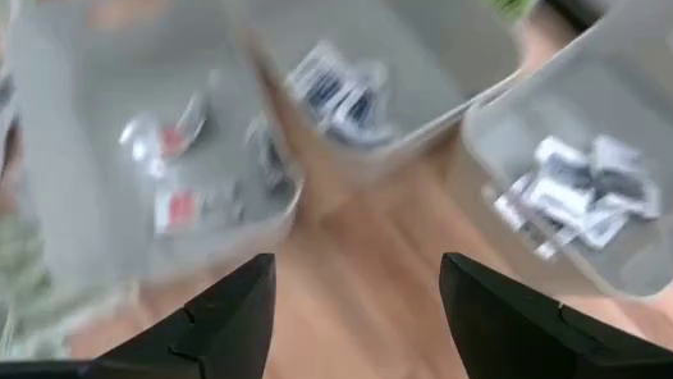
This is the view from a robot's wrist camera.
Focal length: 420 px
Prompt: Is the camera more than 20 centimetres away from the surface at (584, 77)?
Response: yes

Prompt: I'm checking: the surface at (662, 332) further than 20 centimetres from the camera?
Response: yes

Prompt: Compute the depth of the surface at (314, 170) in camera coordinates.
Response: 31.3 centimetres

Prompt: Please tell me the depth of the surface at (513, 255) as seen from the camera.
Response: 27.8 centimetres

Prompt: The surface at (621, 99) — depth?
Response: 33.6 centimetres

